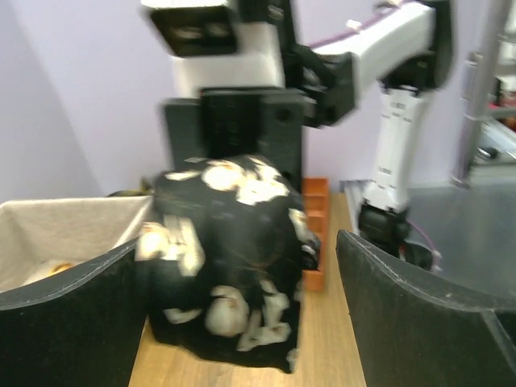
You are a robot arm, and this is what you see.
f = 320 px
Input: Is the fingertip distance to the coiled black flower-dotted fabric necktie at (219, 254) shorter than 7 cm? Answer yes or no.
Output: Yes.
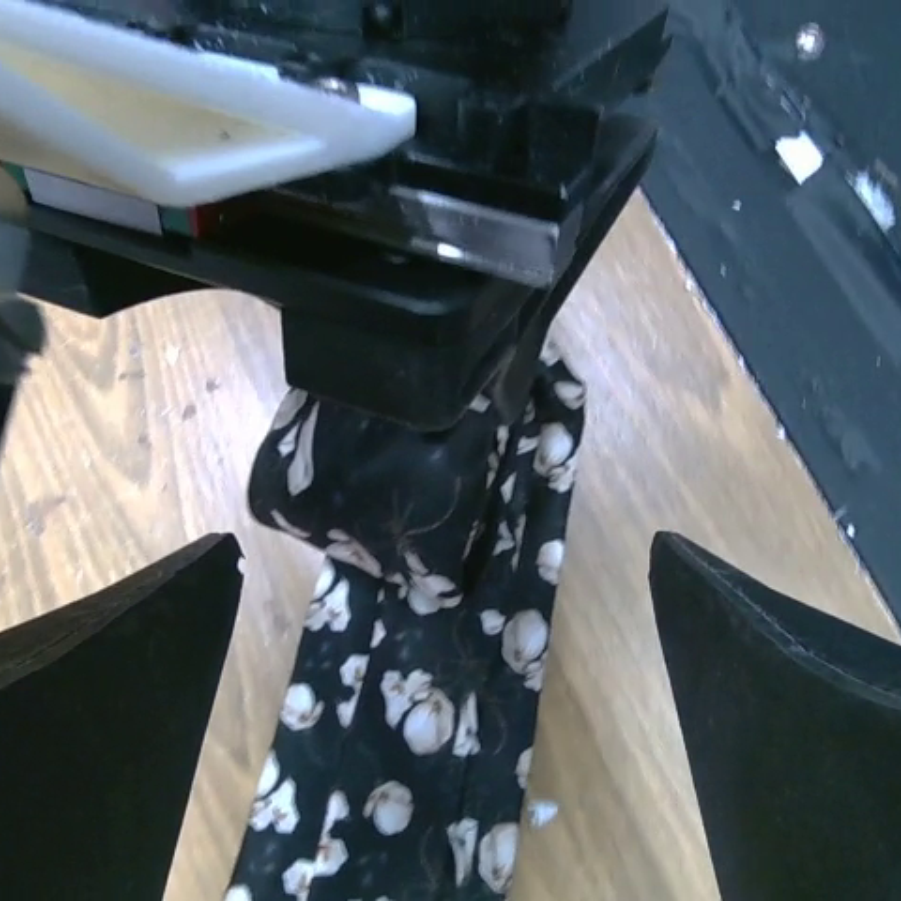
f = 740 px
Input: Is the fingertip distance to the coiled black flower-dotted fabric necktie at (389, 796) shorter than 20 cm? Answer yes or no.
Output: Yes.
